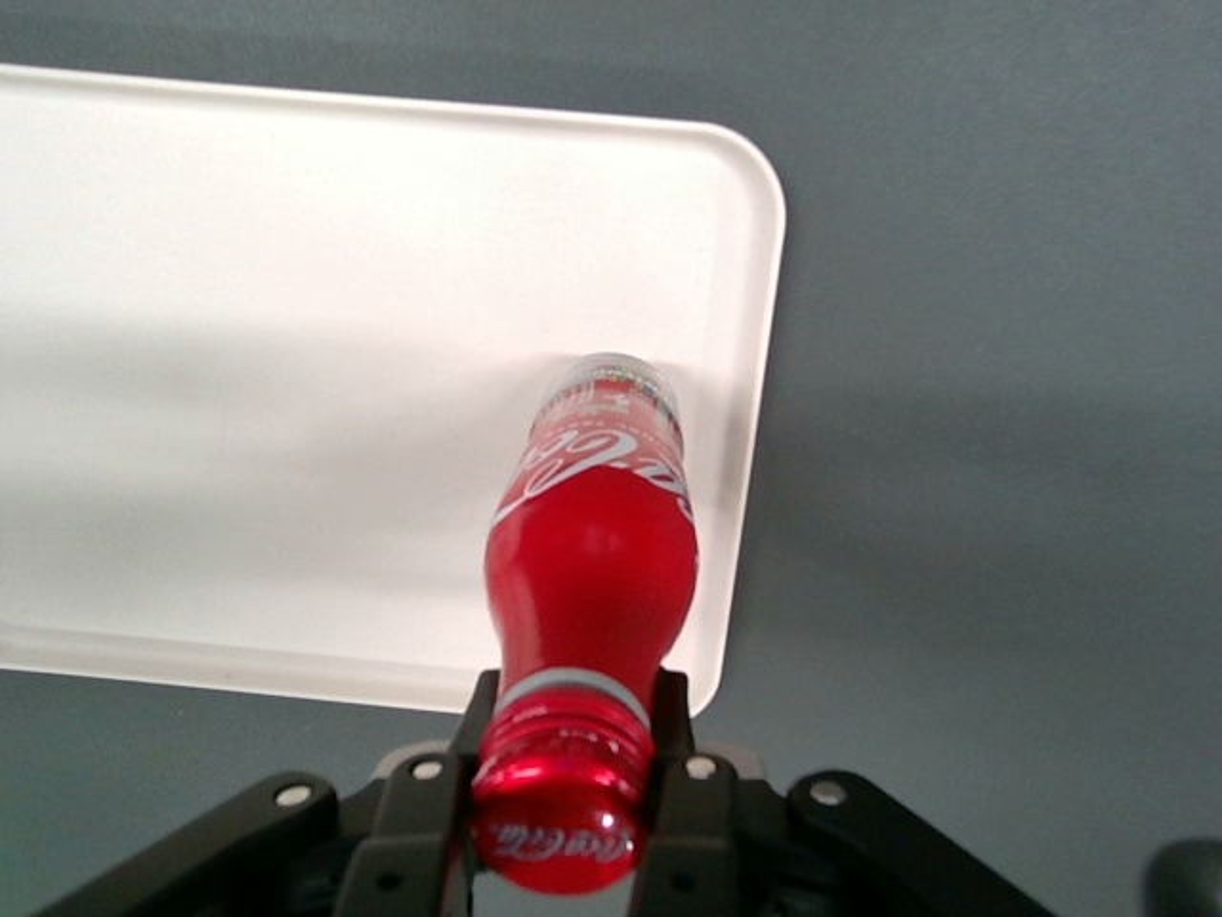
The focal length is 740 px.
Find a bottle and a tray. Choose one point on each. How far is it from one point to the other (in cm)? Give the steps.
Bottle: pixel (592, 539), depth ~ 15.4 cm
Tray: pixel (294, 314), depth ~ 30.3 cm
Gap in the image plane ~ 15.0 cm
Depth gap = 30.3 - 15.4 = 14.9 cm
Total distance = sqrt(gap in the image plane**2 + depth gap**2) = sqrt(15.0**2 + 14.9**2) = 21.1 cm
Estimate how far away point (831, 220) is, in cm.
28.6
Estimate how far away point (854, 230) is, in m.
0.29
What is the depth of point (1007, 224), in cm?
28.4
